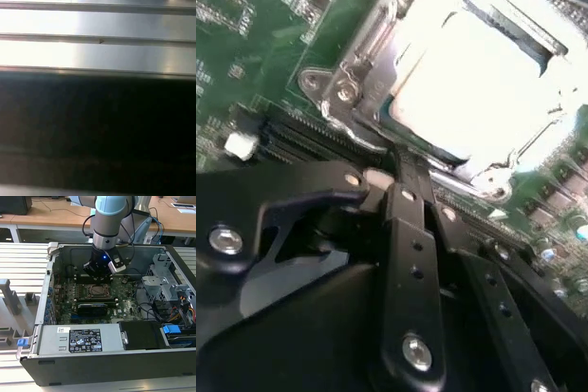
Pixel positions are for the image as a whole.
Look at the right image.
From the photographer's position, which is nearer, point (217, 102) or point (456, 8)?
point (456, 8)

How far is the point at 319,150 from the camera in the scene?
5.97 inches

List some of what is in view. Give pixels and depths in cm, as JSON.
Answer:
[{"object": "silver cpu cover", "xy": [359, 69], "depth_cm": 13.2}]

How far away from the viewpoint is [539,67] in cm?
13.4

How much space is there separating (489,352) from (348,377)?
1.13 inches

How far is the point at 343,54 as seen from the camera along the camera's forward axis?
0.429 ft

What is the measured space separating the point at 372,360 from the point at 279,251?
0.160 feet

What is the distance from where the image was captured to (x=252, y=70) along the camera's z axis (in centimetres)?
13.5

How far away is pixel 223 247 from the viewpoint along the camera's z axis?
0.222 feet

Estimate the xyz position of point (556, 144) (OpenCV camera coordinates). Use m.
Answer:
(0.068, -0.021, 0.157)

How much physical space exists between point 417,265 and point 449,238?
0.028 meters

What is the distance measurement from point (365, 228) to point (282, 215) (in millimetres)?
29

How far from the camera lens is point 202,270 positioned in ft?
0.209

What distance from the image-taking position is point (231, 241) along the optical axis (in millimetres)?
70

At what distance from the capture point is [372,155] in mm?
158

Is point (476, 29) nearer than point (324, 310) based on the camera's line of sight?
No

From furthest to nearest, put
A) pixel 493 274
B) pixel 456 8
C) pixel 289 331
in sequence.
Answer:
1. pixel 456 8
2. pixel 493 274
3. pixel 289 331

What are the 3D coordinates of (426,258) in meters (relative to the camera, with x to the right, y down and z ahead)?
(0.008, 0.015, 0.090)
